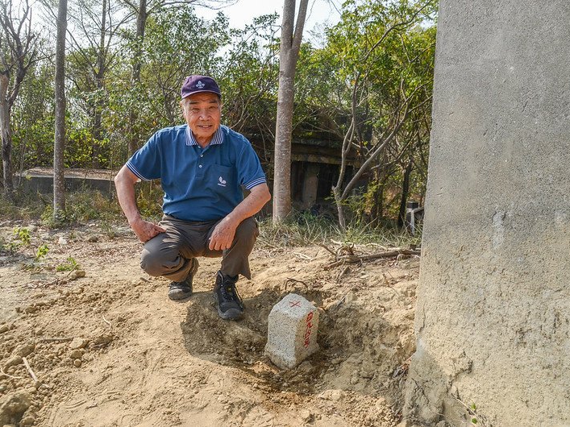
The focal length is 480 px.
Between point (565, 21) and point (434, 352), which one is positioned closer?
point (565, 21)

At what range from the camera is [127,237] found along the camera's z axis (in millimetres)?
6007

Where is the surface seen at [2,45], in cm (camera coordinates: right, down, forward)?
(-492, -292, 846)

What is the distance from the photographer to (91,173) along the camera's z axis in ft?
33.3

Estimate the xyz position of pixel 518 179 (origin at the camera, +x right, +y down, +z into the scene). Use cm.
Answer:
(89, -13, 181)

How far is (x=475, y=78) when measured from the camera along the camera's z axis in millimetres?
1956

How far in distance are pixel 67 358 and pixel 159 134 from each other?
4.76ft

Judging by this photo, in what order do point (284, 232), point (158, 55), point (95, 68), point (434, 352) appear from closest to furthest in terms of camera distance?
point (434, 352) → point (284, 232) → point (158, 55) → point (95, 68)

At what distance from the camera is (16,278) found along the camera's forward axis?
4.02m

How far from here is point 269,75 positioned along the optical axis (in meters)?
7.57

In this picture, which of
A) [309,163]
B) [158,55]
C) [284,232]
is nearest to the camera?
[284,232]

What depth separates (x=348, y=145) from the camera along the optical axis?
6569 millimetres

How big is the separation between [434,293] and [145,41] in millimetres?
6317

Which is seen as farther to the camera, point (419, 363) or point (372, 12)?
point (372, 12)

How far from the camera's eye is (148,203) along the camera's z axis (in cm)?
761

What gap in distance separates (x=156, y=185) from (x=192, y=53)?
2.22 m

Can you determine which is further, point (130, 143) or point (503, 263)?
point (130, 143)

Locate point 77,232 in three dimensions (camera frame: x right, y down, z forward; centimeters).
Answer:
(-272, 25, 637)

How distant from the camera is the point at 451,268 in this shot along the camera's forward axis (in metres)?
2.08

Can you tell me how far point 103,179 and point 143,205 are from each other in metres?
2.29

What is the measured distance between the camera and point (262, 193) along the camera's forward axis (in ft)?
9.43

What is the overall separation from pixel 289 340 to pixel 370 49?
4.68m

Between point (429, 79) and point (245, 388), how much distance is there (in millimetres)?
5292
